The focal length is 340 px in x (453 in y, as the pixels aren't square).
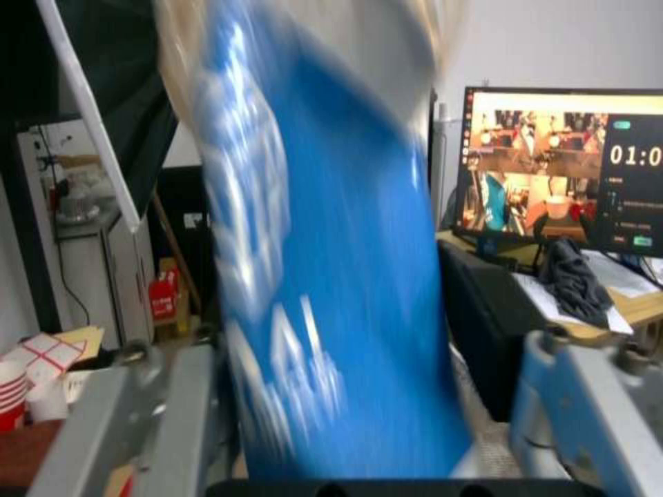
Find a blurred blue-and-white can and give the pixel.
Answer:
(331, 276)

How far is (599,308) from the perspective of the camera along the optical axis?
36.60 inches

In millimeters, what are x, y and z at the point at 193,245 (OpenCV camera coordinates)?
(-995, -38, 2386)

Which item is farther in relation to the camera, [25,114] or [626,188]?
[626,188]

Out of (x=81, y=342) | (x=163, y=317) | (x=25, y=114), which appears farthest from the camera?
(x=163, y=317)

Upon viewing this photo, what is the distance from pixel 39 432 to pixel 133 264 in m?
1.097

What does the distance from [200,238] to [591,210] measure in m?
2.186

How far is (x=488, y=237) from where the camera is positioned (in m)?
1.169

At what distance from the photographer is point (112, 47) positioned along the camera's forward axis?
0.850m

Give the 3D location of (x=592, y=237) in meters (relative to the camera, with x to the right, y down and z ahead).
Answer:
(0.843, -0.038, 1.076)

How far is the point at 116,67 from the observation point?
862mm

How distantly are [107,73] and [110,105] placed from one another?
5.9 centimetres

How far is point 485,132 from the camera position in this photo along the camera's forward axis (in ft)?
3.624

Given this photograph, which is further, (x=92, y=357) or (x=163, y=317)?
(x=163, y=317)

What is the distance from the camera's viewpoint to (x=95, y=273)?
1391mm

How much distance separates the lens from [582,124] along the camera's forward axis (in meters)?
1.026

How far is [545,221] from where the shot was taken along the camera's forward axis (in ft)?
3.629

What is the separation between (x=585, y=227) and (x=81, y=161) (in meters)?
2.432
